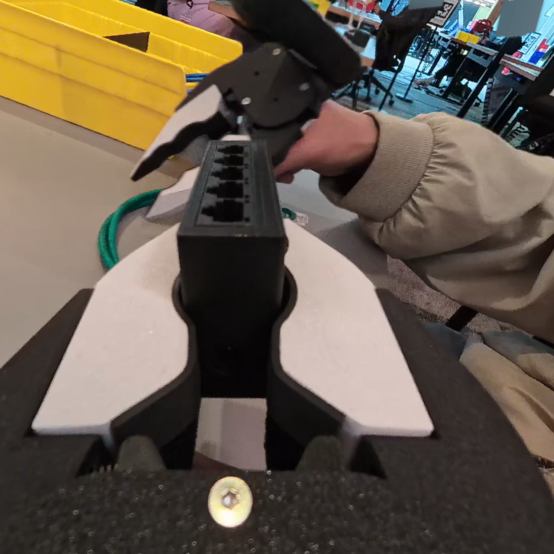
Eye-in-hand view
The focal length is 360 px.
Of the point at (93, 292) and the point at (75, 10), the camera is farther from the point at (75, 10).
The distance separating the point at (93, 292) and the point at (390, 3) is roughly 334 centimeters.
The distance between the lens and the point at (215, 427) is 20 centimeters.
